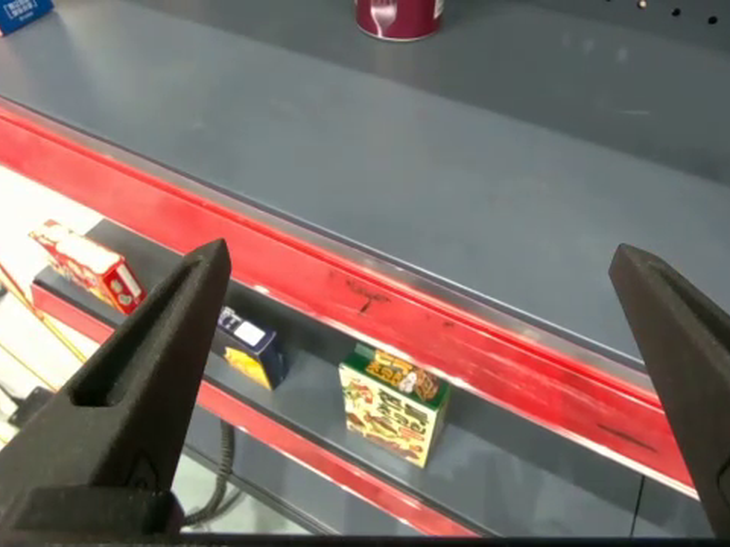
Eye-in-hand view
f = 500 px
### Please tell me the depth of the spot at (245, 98) as seen from the camera.
About 329 mm

### how much further back is the spot at (458, 496) compared to the spot at (717, 98)
About 236 mm

### The spot at (656, 369) is less than 50 mm from camera, true? Reply YES or NO.
NO

### Depth-wise, the spot at (444, 284) or the spot at (50, 105): which comes first?
The spot at (444, 284)

### What depth does the camera see the spot at (145, 382) at?
About 81 mm

### What is the Euclidean distance between the spot at (444, 284) and the spot at (717, 98)?
About 245 mm

### I need the actual distance from the spot at (50, 105) to the spot at (656, 369), not the on-screen one.
About 375 mm

